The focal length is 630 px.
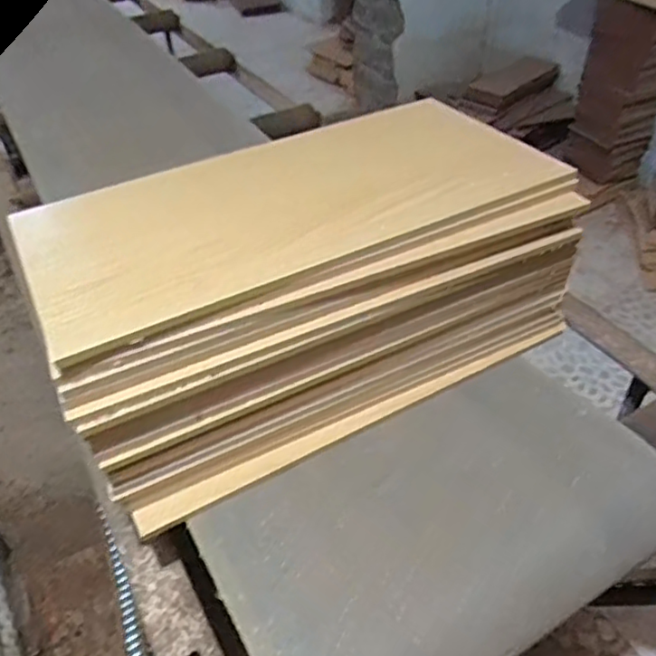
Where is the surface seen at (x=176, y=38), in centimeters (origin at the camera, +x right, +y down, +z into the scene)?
(-48.1, -92.2, 200.1)

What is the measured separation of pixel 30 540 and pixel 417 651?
1.114 metres

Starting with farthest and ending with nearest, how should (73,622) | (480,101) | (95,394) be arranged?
1. (480,101)
2. (73,622)
3. (95,394)

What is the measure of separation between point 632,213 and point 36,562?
6.460 feet

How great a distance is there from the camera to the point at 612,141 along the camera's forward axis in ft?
6.997

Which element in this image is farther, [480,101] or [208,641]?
[480,101]

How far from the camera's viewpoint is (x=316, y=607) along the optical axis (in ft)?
1.598

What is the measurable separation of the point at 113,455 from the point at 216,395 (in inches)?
3.73

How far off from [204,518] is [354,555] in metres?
0.136

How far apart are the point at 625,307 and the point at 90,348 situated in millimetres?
1823

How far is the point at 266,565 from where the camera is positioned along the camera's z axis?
516mm

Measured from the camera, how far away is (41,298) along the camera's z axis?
0.498 meters

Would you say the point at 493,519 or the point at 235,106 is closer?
the point at 493,519

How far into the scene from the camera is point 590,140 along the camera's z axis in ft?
7.159

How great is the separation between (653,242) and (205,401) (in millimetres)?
1954

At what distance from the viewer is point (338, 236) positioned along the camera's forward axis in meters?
0.553

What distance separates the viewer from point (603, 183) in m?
2.614

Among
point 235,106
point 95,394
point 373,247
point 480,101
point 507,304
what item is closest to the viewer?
point 95,394

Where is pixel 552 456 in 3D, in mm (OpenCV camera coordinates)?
(208, 119, 582)

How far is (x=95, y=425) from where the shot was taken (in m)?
0.472

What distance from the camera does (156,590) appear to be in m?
0.590

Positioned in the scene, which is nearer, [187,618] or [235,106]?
[187,618]

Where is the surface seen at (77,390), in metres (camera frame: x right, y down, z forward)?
(-0.184, 0.046, 0.463)
